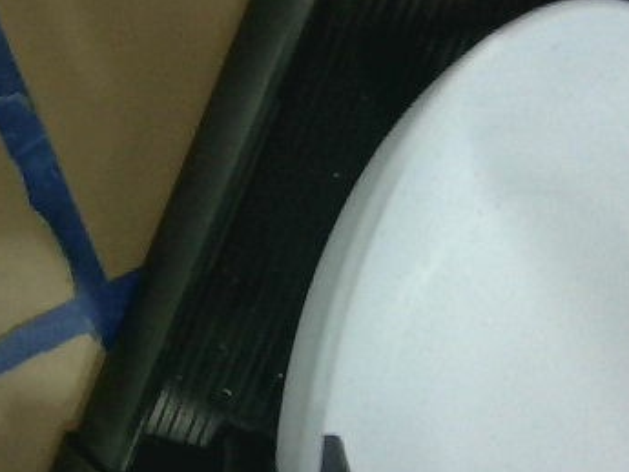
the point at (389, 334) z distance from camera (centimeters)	19
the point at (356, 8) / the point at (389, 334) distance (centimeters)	8
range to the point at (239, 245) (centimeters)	21
